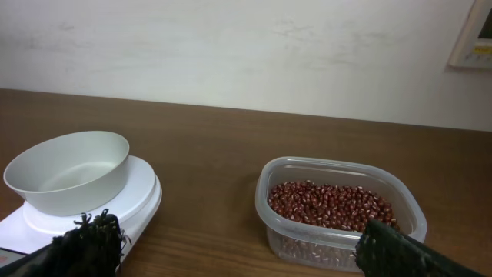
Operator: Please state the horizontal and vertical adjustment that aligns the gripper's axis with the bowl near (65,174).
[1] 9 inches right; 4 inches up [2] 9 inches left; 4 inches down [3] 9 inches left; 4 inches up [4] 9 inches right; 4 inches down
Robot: [2] 9 inches left; 4 inches down
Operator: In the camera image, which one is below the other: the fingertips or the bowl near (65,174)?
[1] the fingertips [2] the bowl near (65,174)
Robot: [1] the fingertips
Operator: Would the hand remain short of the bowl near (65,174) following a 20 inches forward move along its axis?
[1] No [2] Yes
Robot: [1] No
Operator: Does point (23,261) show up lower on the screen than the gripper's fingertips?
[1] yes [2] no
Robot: [1] yes
